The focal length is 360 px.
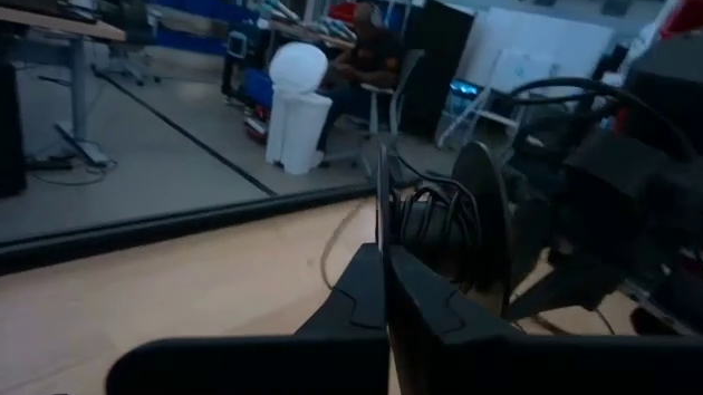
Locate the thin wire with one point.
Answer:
[471, 224]

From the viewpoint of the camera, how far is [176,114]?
130.69 inches

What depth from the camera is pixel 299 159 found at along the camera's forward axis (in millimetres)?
2788

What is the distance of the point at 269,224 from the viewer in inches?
16.37

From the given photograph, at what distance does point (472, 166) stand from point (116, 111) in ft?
11.459

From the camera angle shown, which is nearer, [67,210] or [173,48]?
[67,210]

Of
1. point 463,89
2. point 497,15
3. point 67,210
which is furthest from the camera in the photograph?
point 463,89

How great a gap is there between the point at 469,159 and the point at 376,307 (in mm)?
95

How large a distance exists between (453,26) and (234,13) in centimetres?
304.7

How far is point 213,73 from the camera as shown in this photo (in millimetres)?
5122

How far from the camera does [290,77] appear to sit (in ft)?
8.376

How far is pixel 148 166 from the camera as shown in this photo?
220.3 cm

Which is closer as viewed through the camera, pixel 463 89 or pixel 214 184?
pixel 214 184

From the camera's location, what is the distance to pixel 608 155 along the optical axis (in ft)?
0.730

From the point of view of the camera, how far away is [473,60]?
4428 millimetres

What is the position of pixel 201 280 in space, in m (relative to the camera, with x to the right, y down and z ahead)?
(-0.126, 0.070, 0.304)

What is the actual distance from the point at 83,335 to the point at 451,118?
16.583 feet

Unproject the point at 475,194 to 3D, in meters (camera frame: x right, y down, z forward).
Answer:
(0.047, -0.001, 0.137)
